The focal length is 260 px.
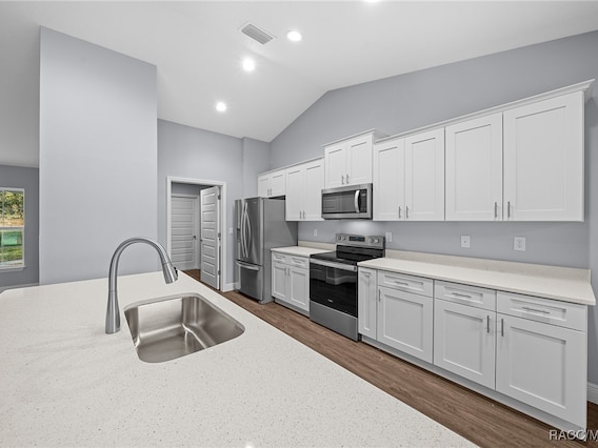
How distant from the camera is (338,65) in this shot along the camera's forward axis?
3092 mm

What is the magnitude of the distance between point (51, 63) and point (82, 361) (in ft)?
8.86

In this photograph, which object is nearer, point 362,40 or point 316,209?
point 362,40

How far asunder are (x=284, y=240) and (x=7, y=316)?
3432 millimetres

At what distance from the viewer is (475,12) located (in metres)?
2.02

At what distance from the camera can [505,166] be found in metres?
2.14

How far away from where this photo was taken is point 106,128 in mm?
2395

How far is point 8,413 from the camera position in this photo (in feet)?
1.91

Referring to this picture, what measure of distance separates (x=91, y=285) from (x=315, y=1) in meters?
2.74

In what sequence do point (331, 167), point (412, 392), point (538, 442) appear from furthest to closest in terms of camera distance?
point (331, 167) → point (412, 392) → point (538, 442)

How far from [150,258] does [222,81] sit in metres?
2.40

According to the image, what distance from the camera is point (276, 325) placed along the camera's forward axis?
338 cm

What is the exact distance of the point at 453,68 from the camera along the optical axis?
2.74 meters

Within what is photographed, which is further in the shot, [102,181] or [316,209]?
[316,209]

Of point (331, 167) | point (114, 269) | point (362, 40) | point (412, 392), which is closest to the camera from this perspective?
point (114, 269)

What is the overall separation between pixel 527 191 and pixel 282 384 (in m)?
2.34

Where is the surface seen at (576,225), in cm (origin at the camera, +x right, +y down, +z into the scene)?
(214, 1, 209)

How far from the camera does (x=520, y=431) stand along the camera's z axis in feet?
5.70

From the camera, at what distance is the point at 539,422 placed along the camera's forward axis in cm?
181

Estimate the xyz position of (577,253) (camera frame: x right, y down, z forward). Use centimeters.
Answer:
(215, 23, 208)

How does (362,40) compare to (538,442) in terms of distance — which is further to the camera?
(362,40)

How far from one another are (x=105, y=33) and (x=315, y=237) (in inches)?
134

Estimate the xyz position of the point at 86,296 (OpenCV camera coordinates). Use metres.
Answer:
(-1.22, 0.41, 1.45)
